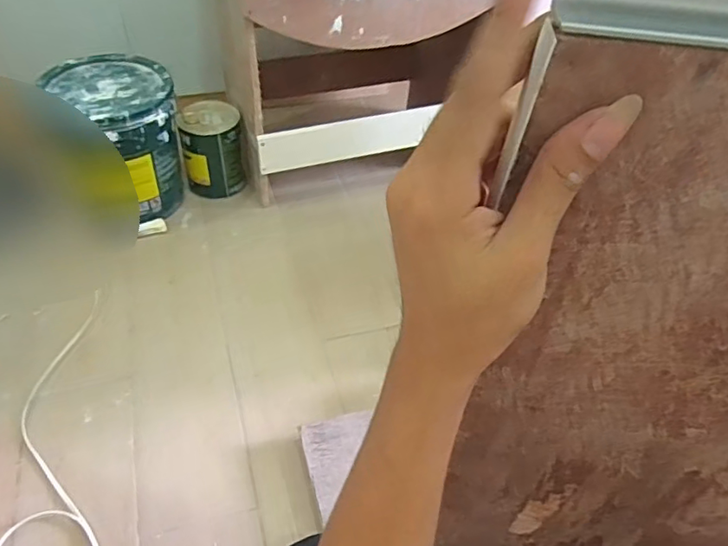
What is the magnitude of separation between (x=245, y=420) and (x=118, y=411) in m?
0.253

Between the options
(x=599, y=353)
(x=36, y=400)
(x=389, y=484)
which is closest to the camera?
(x=389, y=484)

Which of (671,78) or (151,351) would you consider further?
(151,351)

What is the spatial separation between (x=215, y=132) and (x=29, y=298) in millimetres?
605

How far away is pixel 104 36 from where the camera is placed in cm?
157.6

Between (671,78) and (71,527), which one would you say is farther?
(71,527)

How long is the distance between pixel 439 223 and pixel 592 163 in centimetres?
6.5

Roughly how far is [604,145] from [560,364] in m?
0.160

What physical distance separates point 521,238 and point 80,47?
1.733 metres

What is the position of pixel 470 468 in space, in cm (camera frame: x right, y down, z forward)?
(8.9, 16.5, 44.7)

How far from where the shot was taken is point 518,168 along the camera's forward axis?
0.797ft

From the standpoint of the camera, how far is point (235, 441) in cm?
100.2

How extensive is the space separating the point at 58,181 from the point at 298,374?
36.08 inches

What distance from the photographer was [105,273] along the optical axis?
1.286m

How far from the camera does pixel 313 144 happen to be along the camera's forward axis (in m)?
1.399

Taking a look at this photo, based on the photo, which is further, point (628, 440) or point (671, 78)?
point (628, 440)

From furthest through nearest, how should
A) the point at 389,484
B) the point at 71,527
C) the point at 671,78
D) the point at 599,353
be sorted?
the point at 71,527
the point at 599,353
the point at 389,484
the point at 671,78

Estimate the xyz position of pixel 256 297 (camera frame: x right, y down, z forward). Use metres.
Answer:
(-0.253, 0.061, 1.254)

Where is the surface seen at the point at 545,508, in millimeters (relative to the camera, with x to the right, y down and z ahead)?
(164, 216, 486)

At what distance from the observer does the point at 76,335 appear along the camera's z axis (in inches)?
44.56

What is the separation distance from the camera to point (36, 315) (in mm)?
1161

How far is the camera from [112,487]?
0.922 metres

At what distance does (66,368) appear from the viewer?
107.8cm
